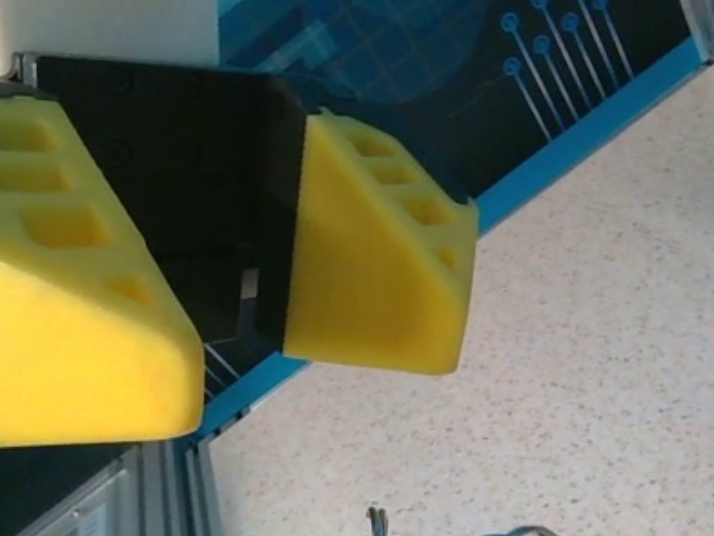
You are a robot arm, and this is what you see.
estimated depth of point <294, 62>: 67.6cm
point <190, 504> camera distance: 66.5cm
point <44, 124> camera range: 11.9cm
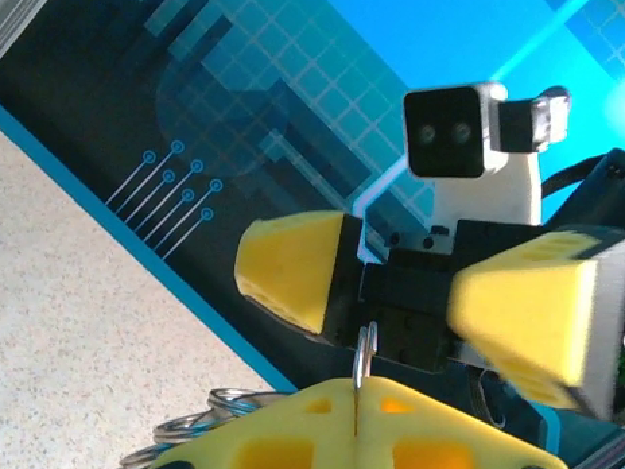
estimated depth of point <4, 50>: 71.3cm
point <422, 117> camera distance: 23.9cm
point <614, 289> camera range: 14.9cm
